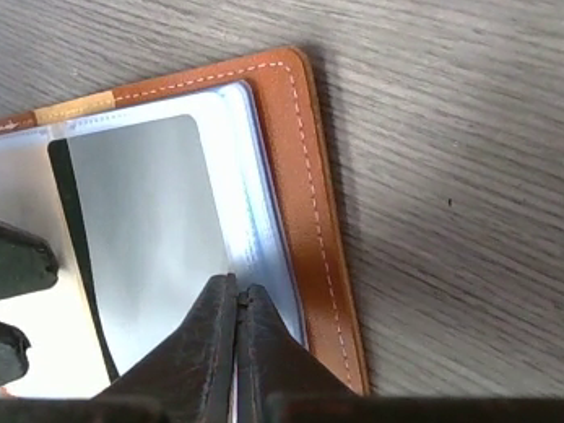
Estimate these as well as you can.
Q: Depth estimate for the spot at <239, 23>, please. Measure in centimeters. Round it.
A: about 14cm
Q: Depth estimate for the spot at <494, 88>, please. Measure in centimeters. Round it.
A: about 12cm
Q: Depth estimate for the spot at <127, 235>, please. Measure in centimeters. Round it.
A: about 17cm
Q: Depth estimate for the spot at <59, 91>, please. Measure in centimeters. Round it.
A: about 19cm
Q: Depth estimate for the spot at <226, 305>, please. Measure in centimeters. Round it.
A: about 12cm
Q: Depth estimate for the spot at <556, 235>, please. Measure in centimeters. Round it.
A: about 12cm
